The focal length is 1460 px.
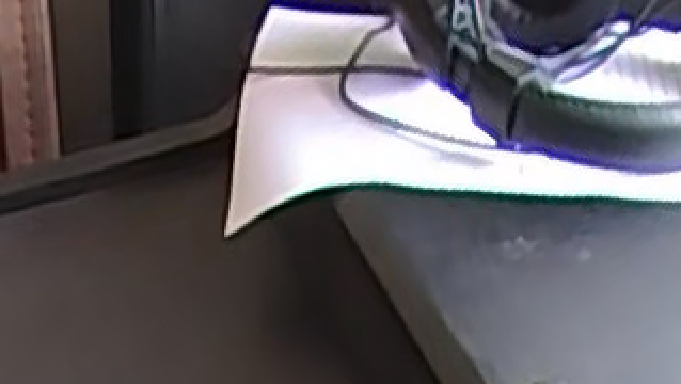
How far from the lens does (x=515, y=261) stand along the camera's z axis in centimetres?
55.3

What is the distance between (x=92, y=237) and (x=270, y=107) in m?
0.11

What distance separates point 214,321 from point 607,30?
0.25m

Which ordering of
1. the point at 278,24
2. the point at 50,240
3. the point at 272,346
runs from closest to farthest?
the point at 272,346
the point at 50,240
the point at 278,24

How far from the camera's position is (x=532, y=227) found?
583 mm

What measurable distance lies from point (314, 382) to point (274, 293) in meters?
0.06

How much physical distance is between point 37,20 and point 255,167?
457 mm

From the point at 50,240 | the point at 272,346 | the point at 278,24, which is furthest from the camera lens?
the point at 278,24

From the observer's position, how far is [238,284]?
62.7 centimetres

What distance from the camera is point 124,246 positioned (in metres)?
0.69

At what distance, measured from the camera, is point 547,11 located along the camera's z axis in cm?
77.0

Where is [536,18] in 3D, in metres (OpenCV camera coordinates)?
(0.101, -0.090, 0.760)

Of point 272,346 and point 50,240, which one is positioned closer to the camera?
point 272,346

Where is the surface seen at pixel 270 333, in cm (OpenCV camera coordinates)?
(-2.9, 5.9, 60.4)

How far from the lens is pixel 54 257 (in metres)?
0.69

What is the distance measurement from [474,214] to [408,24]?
6.03 inches

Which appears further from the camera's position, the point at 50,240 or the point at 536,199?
the point at 50,240

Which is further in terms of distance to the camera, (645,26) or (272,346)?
(645,26)

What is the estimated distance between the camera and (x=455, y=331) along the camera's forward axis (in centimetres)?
50.2

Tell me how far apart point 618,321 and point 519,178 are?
126 millimetres

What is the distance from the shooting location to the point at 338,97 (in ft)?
2.33

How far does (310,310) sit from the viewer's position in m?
0.60

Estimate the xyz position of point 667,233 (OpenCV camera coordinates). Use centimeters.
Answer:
(12.8, 1.6, 58.2)
